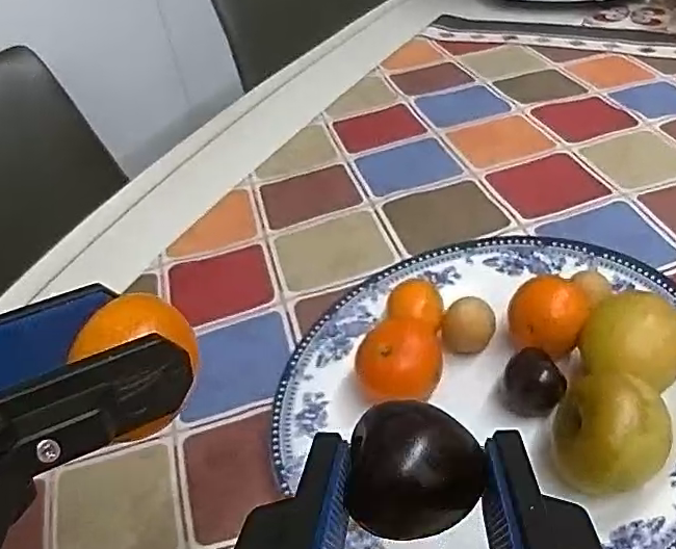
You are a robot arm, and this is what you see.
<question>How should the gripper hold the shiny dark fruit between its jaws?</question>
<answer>Hold it with a gentle, even grip so it doesn't get bruised or slip out.</answer>
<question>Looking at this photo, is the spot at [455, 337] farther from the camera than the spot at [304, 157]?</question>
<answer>No</answer>
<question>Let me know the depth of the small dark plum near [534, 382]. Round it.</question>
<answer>10 inches</answer>
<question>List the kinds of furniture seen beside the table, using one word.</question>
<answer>Chairs</answer>
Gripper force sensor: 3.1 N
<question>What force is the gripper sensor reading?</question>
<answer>The gripper force sensor reads 3.1 N.</answer>
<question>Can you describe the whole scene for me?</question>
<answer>A table with a colourful checked covering holds a blue and white plate with orange, tan, dark and yellow-green fruit on it. Black gripper jaws in the foreground are around a shiny dark fruit, and another orange fruit is at the left by a second black gripper-like part. Dark chairs stand beside the table.</answer>
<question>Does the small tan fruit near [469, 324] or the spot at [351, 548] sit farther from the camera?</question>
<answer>The small tan fruit near [469, 324]</answer>
